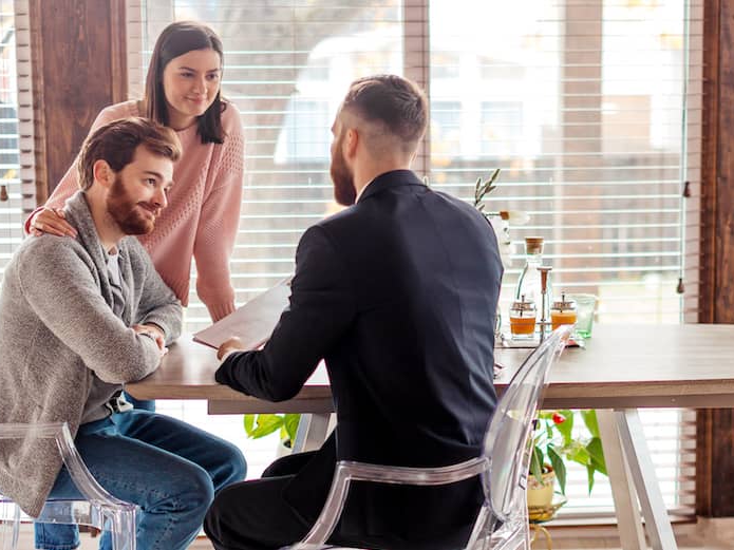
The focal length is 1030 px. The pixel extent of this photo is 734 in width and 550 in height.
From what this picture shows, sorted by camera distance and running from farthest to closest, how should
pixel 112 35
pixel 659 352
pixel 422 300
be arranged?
pixel 112 35
pixel 659 352
pixel 422 300

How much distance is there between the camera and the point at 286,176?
303 centimetres

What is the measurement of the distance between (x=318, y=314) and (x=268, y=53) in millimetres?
1444

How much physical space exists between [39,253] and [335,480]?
0.71 metres

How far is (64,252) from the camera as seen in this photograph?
1961 millimetres

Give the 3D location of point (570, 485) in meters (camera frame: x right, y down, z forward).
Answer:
(0.63, 0.65, 3.13)

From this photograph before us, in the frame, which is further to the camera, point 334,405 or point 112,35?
point 112,35

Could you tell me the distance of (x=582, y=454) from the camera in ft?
9.70

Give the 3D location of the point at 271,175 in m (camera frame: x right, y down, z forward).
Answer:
(-0.28, -0.29, 3.03)

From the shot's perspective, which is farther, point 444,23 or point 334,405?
point 444,23

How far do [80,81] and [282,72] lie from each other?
56 cm

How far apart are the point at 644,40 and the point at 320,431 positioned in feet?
5.03

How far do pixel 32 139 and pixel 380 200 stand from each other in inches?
61.5

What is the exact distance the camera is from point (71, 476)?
2007 mm

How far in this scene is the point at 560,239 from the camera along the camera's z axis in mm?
3043

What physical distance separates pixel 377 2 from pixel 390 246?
4.72 feet

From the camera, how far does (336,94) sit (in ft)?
9.80

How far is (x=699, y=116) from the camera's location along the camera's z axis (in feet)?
9.74

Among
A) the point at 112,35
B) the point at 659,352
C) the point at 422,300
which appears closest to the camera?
the point at 422,300

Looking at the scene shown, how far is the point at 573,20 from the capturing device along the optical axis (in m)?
2.96

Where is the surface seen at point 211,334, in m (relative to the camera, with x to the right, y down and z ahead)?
(-0.32, 0.12, 2.13)

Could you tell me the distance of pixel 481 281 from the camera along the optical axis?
180cm
